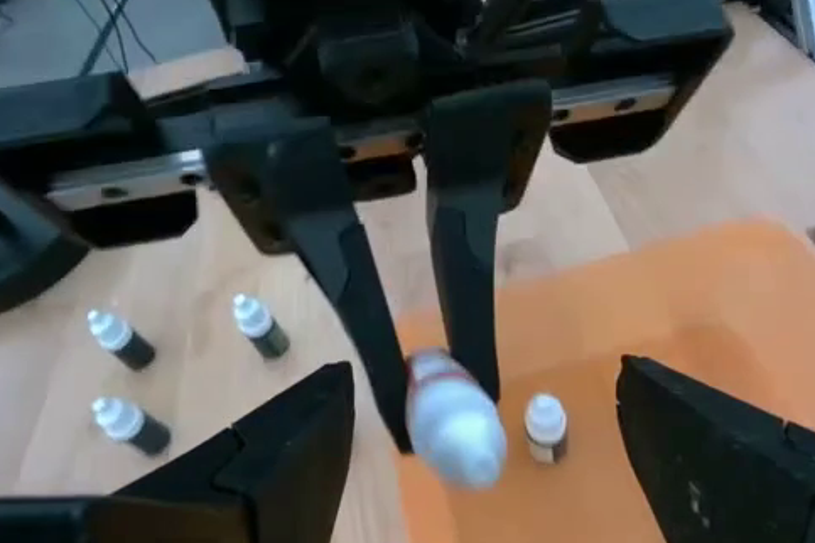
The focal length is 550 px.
- how much sideways and how much vertical for the gripper to target the bottle at (453, 417)
Report lengths in centimetres.
- 0.6 centimetres left, 0.3 centimetres down.
- Work out how far the bottle at (453, 417) is from the camera's viewpoint. Report lengths in centimetres.
- 10.1 centimetres.
